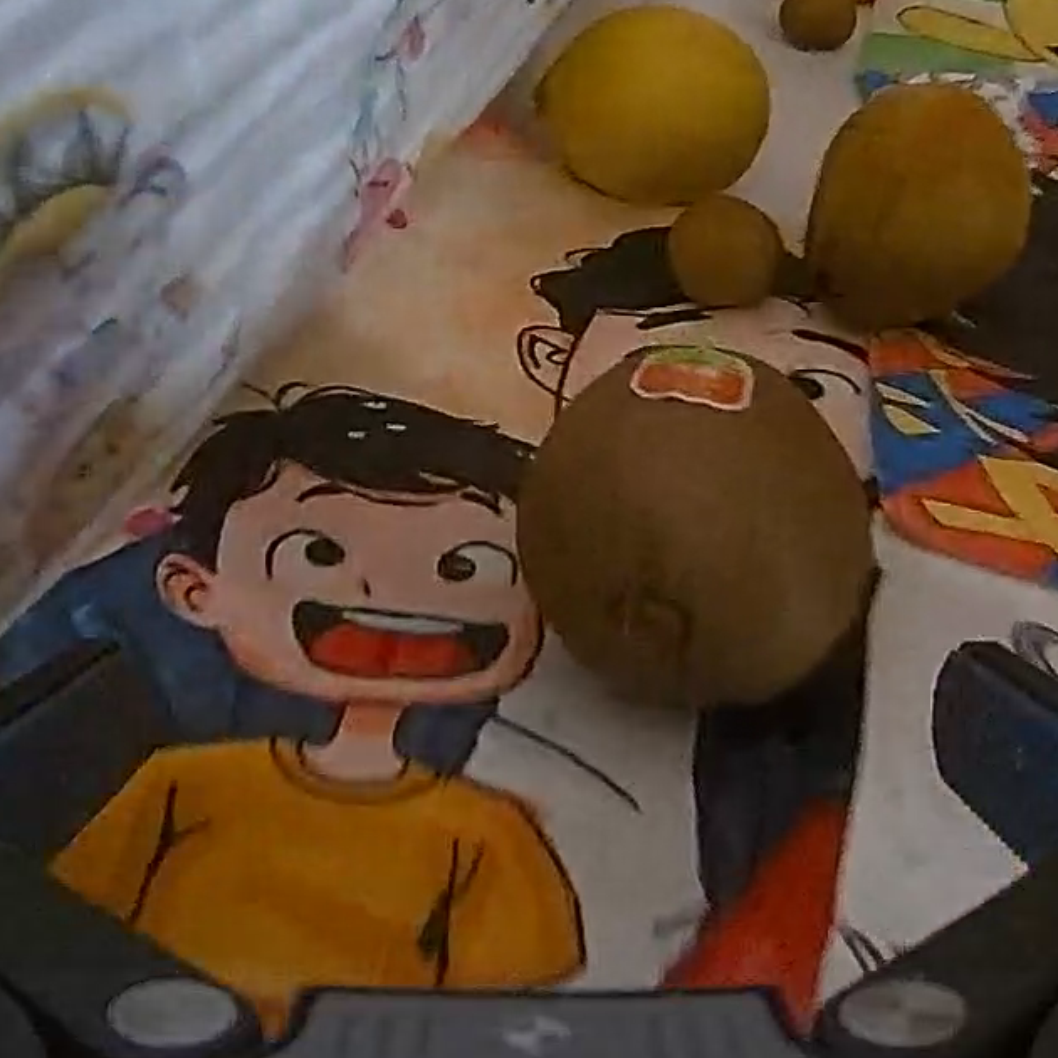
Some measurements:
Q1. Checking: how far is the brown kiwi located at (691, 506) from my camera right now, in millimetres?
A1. 174

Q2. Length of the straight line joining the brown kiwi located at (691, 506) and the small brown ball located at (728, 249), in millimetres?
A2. 126

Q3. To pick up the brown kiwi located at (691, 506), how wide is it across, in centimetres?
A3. 5.3

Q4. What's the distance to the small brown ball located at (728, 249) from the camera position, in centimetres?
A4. 29.0

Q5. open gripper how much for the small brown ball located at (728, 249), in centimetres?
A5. 2.7

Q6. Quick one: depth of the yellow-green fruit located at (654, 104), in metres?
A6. 0.317

